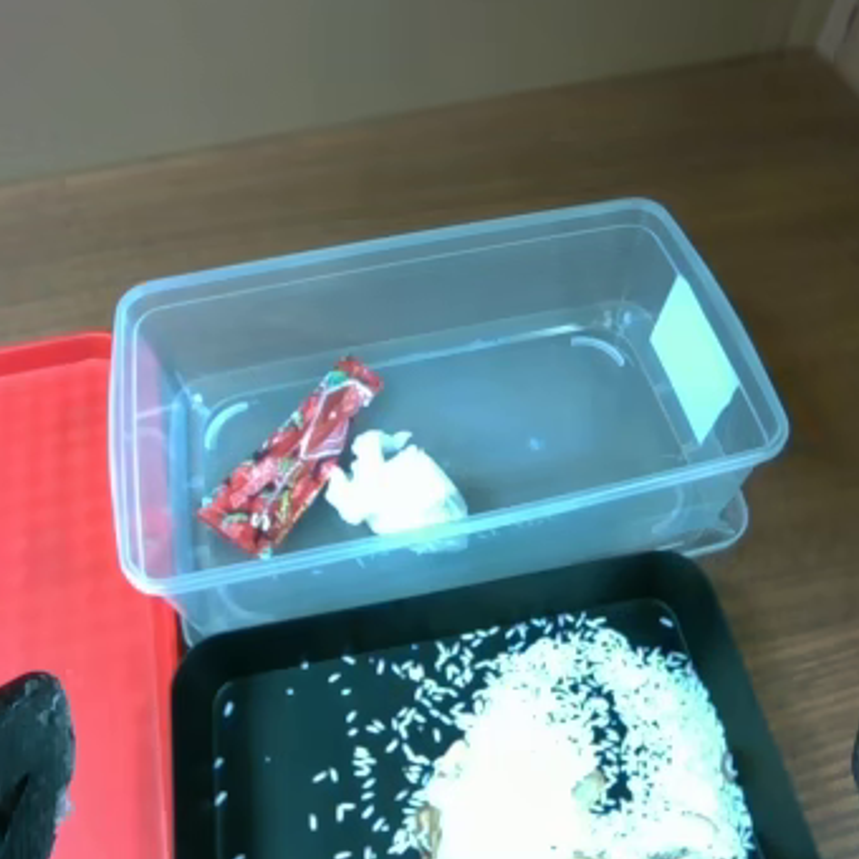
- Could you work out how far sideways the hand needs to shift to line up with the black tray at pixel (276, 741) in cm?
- left by 9.3 cm
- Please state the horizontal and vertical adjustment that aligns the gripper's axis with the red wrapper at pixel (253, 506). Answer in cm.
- left by 11.9 cm, then down by 16.6 cm
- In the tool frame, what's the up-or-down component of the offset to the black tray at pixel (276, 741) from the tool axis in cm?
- down by 24.3 cm
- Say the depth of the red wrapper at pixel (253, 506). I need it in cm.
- ~45.7 cm
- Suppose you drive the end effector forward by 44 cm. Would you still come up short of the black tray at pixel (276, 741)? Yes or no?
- no
